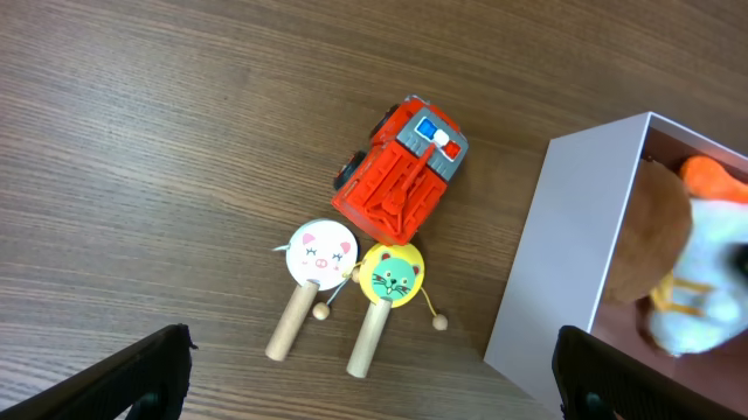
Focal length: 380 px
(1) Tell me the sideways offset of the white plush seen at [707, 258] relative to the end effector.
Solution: The left/right gap between the gripper fingers and the white plush seen at [707, 258] measures 224 millimetres to the right.
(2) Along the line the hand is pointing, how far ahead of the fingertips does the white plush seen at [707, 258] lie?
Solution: The approach depth from the fingertips to the white plush seen at [707, 258] is about 142 millimetres.
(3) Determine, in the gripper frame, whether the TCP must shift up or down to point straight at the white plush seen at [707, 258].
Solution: To aim directly at the white plush seen at [707, 258], the end effector must shift, in its own frame, down.
